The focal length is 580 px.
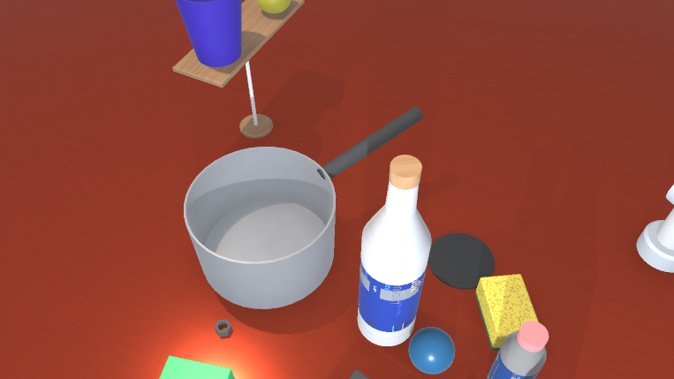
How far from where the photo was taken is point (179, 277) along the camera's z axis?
821mm

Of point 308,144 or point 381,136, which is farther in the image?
point 308,144

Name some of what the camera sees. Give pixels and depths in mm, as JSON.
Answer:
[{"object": "cup", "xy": [211, 18], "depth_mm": 746}, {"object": "bottle", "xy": [394, 259], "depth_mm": 608}, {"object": "coaster", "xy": [460, 261], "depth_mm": 835}]

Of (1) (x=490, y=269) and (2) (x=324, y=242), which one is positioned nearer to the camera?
(2) (x=324, y=242)

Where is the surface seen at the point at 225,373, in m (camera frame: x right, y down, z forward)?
(-0.135, 0.223, 0.703)

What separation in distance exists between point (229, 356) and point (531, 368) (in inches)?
14.47

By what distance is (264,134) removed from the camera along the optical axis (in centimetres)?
100.3

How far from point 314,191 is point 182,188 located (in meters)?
0.227

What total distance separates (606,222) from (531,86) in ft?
1.063

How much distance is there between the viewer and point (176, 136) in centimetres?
100.9

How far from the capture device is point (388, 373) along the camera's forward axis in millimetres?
729

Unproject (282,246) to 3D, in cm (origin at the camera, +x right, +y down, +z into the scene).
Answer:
(-8.0, 8.3, 85.2)

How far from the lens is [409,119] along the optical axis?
83.1 cm

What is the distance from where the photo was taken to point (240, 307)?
2.590 feet

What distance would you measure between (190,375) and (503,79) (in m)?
0.772

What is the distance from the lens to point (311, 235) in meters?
0.864

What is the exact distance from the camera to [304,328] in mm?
770
